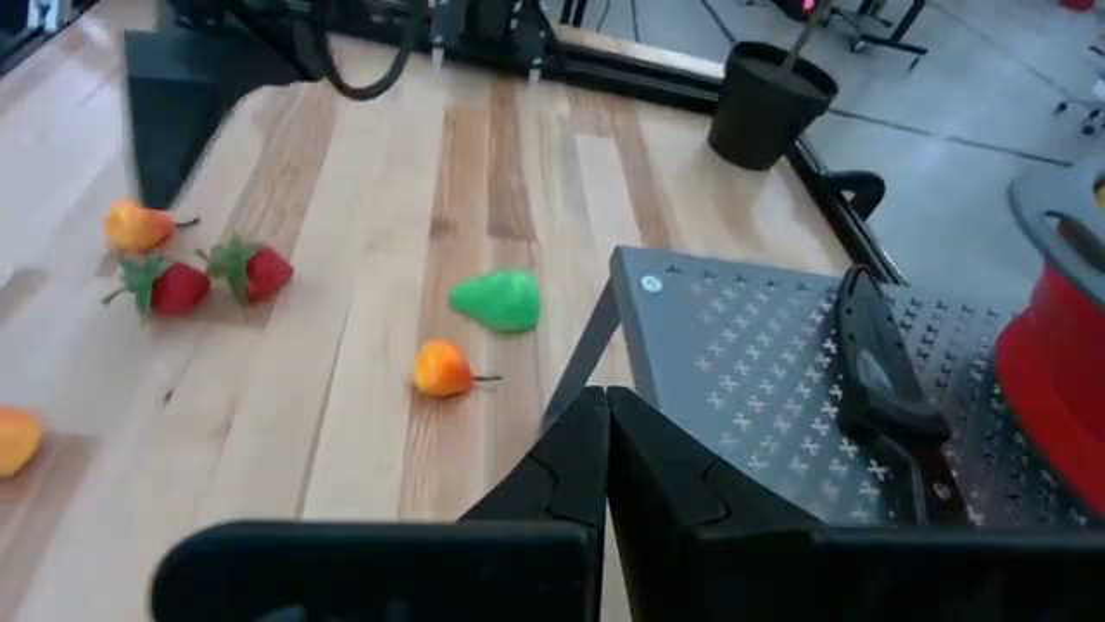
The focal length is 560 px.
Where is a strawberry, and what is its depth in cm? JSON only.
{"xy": [170, 285], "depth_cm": 30.4}
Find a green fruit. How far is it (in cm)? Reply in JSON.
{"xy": [496, 296], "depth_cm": 37.1}
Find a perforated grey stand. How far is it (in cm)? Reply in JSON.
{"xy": [727, 322], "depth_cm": 22.5}
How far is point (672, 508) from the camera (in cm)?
6.2
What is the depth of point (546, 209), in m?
0.48
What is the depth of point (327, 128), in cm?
47.5
